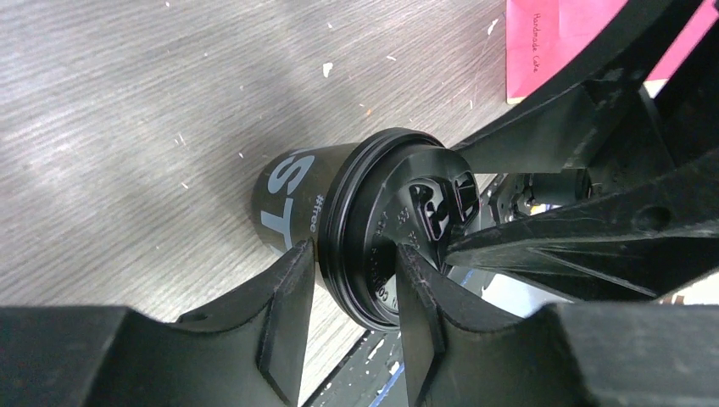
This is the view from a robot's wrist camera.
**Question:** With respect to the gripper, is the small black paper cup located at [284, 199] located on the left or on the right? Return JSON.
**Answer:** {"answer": "left"}

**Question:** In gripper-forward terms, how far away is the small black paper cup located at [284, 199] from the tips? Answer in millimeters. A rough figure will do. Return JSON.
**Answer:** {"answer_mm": 34}

